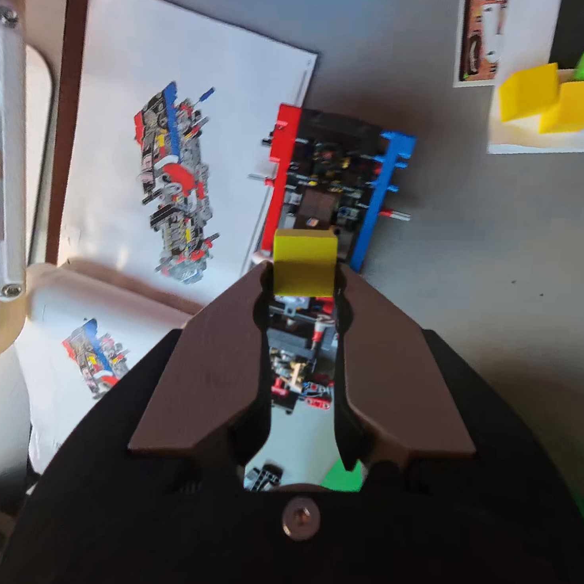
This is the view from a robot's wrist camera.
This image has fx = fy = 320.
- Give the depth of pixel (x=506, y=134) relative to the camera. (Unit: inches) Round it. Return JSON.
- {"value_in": 9}
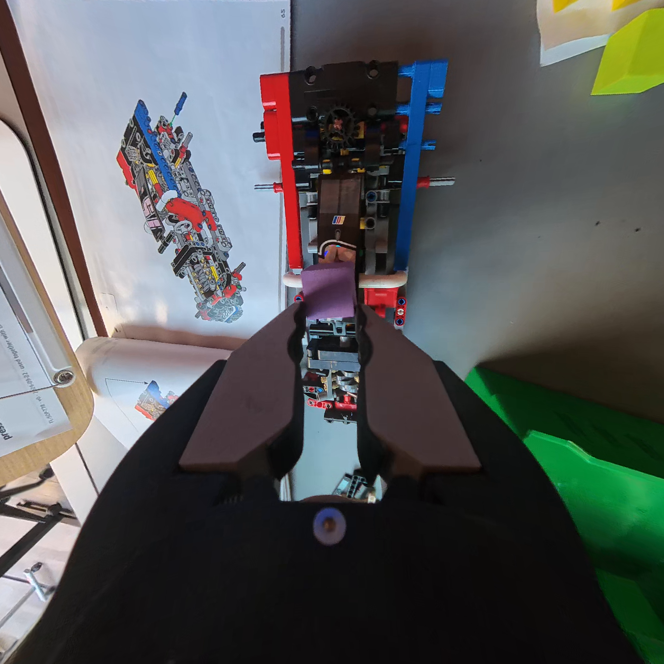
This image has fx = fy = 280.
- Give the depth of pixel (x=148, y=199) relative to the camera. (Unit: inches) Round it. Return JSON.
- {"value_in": 9}
